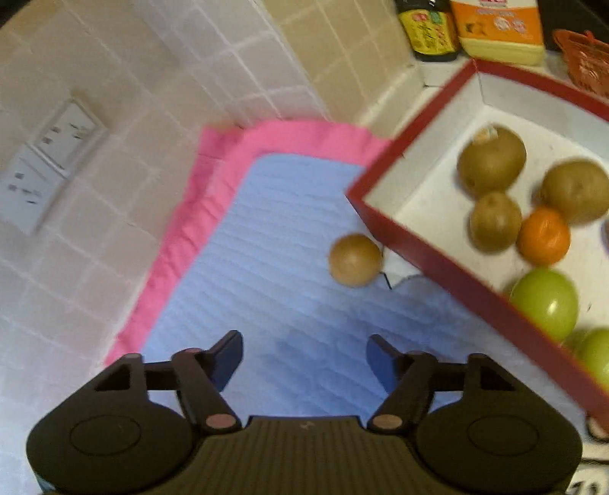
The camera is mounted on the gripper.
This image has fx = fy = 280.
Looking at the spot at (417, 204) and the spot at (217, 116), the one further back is the spot at (217, 116).
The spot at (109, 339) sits 36 centimeters from the camera.
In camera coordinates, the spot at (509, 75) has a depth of 18 centimeters.
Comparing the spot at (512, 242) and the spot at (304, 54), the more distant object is the spot at (304, 54).
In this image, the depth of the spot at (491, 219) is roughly 17 centimeters.
